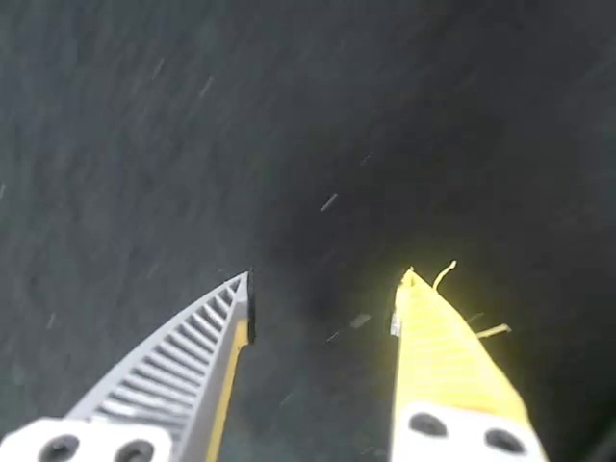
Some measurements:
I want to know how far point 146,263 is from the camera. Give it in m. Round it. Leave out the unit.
0.15
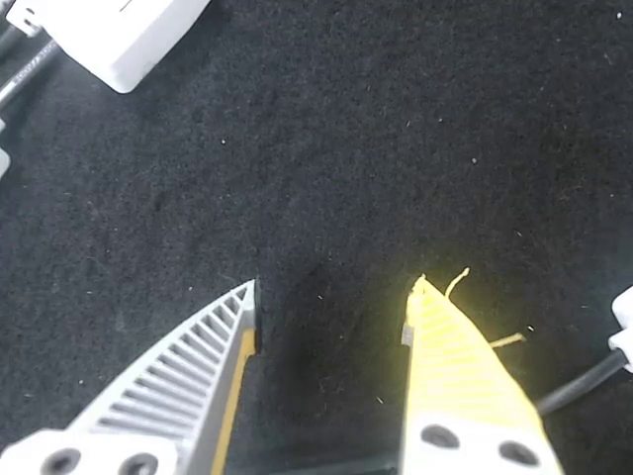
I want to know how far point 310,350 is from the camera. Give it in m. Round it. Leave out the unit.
0.14
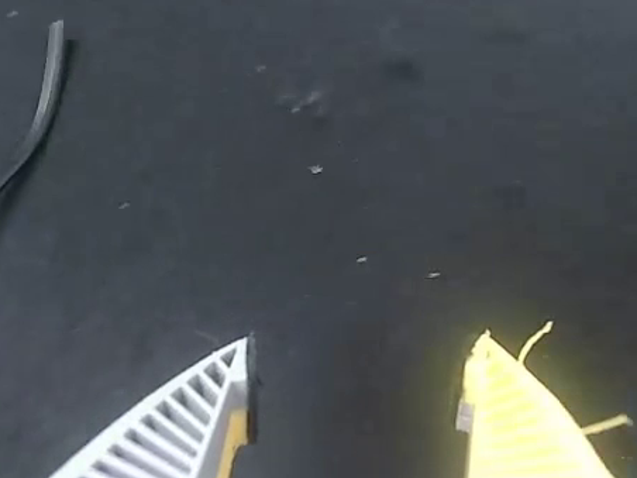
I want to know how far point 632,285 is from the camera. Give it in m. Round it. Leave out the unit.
0.23
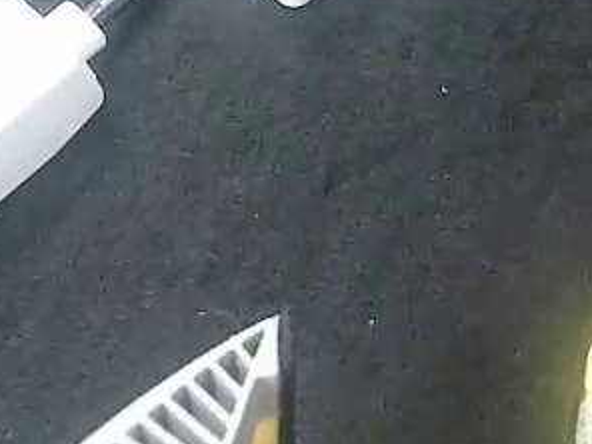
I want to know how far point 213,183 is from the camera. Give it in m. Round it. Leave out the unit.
0.18
